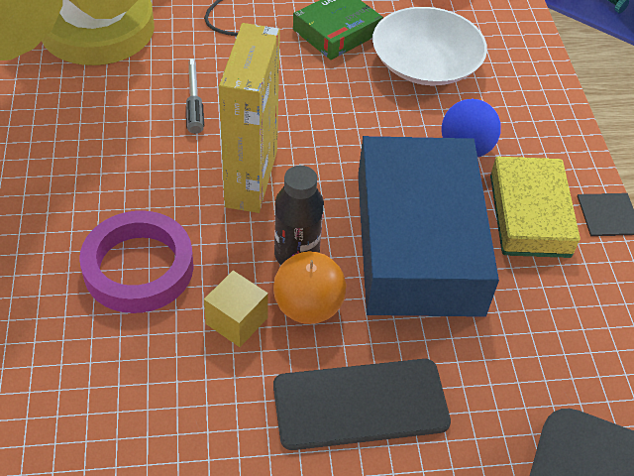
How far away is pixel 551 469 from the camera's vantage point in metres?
0.76

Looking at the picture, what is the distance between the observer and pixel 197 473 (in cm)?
75.1

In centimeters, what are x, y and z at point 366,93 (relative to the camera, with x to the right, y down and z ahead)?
(5.8, -17.0, 105.3)

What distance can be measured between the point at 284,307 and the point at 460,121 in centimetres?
29.3

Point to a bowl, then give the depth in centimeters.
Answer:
[429, 45], 110.7 centimeters

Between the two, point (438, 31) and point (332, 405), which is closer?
point (332, 405)

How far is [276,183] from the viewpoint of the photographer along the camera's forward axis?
3.141 ft

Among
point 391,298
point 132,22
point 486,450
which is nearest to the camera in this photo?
point 486,450

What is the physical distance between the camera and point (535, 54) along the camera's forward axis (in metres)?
1.11

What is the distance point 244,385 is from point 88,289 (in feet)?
0.59

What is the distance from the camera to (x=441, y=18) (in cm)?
110.9

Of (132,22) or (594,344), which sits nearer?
(594,344)

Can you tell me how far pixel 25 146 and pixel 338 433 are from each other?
1.561ft

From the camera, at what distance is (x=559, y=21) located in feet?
7.13

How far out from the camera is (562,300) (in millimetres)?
880

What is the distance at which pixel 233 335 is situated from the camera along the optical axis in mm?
821

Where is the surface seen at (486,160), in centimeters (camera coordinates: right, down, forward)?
(18.9, -8.7, 99.5)

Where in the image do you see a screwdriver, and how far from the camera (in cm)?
(194, 103), 100.1 cm

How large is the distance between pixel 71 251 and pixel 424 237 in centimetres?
34.9
